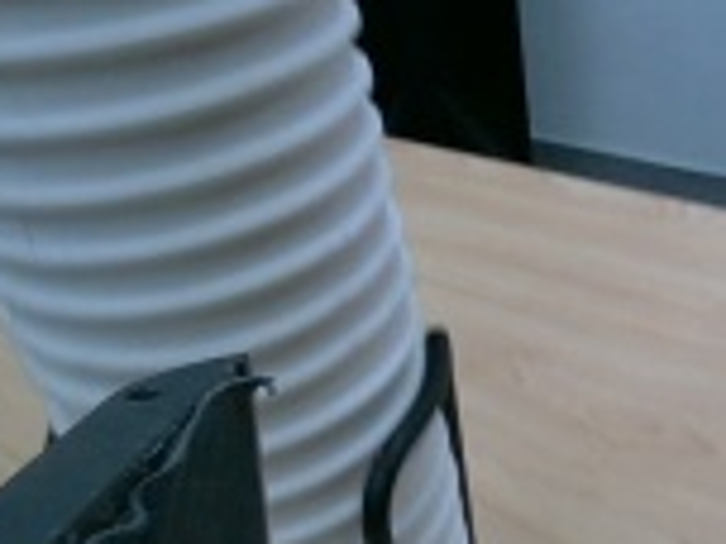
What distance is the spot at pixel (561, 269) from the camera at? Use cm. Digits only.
54.1
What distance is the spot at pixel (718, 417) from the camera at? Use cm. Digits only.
40.7
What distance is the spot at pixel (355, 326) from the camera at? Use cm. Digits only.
22.4
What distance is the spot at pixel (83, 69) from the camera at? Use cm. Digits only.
18.6
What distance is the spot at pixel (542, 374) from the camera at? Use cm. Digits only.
46.0
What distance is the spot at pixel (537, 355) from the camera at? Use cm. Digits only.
47.6
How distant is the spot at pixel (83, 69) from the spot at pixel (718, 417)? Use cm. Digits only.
30.5
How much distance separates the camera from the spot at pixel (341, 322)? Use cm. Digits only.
22.0
